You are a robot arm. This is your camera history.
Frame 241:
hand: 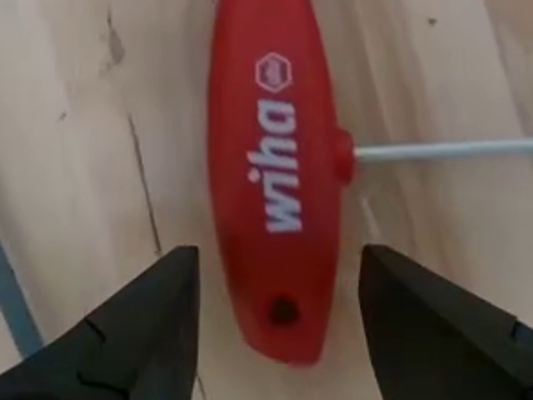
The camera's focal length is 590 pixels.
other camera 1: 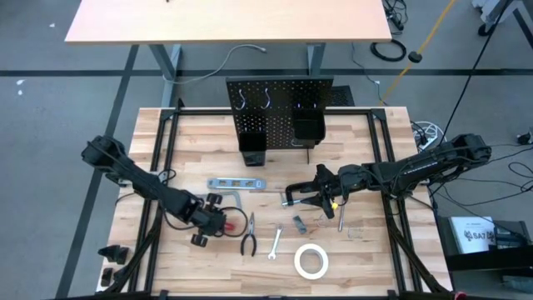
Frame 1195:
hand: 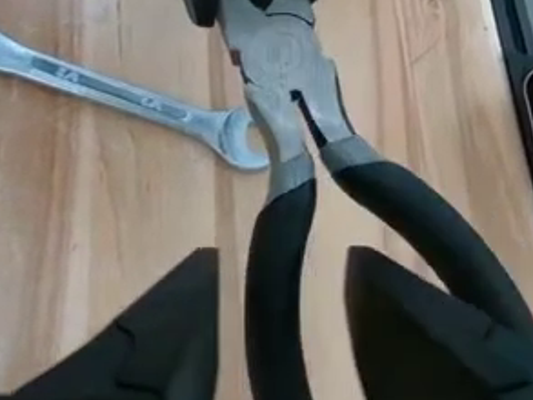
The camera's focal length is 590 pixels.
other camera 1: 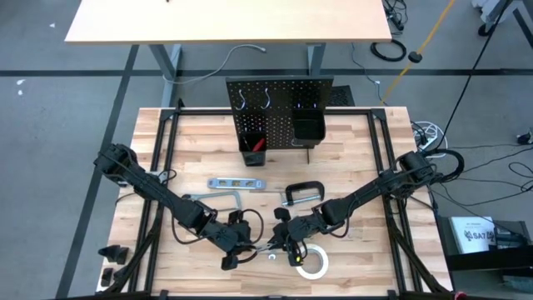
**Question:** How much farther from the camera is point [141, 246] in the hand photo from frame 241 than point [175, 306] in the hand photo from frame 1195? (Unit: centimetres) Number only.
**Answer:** 4.4

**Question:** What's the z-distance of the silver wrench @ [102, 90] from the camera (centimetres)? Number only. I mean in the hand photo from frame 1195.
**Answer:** 21.1

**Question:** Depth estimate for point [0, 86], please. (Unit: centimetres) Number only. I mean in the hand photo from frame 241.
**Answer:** 12.2

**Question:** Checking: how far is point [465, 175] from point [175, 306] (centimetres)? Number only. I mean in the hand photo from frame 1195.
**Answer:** 19.7

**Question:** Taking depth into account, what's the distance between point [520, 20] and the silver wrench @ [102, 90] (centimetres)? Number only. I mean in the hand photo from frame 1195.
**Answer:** 20.3

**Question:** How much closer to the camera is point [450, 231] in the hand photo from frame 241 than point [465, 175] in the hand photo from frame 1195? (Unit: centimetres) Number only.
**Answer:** 12.8

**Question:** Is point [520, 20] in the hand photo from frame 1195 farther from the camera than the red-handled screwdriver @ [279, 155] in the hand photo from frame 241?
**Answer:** Yep

